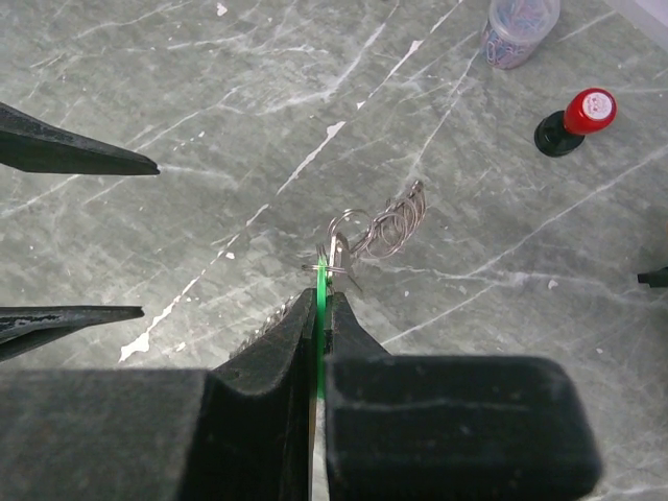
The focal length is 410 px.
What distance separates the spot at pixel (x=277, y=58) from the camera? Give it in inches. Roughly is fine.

About 17 inches from the camera.

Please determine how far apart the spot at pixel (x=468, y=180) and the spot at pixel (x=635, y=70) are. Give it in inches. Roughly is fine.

Looks like 8 inches.

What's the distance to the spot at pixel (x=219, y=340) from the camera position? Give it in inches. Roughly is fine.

It's 16 inches away.

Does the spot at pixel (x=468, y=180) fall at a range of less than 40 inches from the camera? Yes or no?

Yes.

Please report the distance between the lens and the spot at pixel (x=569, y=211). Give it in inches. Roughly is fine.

Roughly 16 inches.

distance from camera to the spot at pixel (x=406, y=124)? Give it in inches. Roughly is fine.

Depth: 16 inches.

